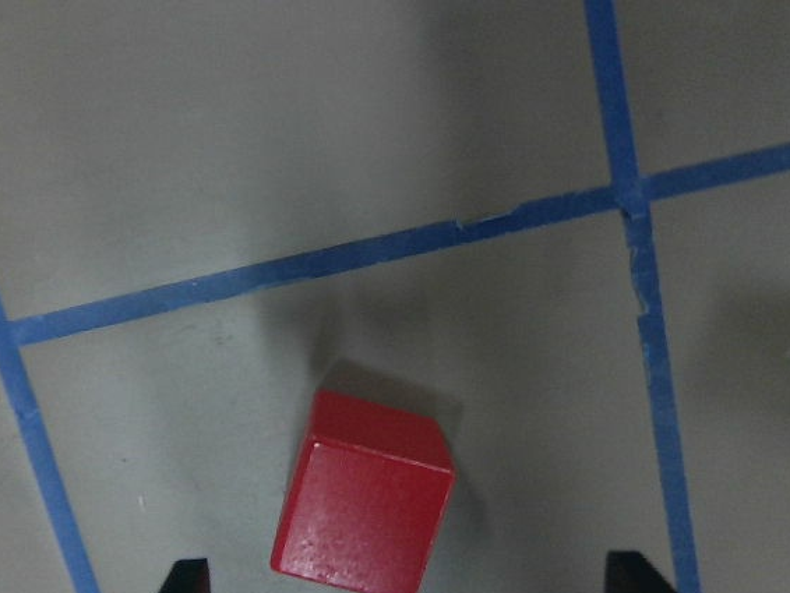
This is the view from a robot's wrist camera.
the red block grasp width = 0.051 m
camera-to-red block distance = 0.210 m
